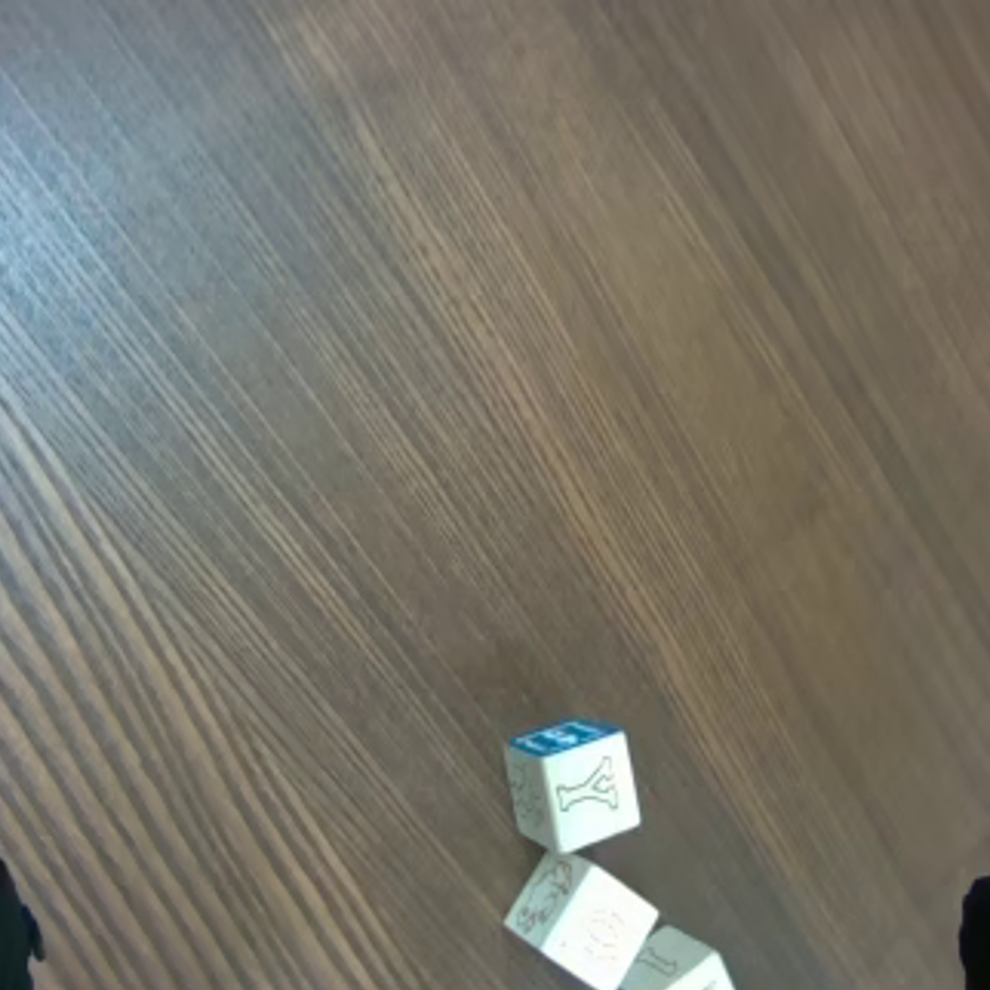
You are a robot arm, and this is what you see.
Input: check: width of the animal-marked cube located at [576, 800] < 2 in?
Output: yes
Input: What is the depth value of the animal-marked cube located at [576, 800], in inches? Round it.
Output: Looks like 12 in.
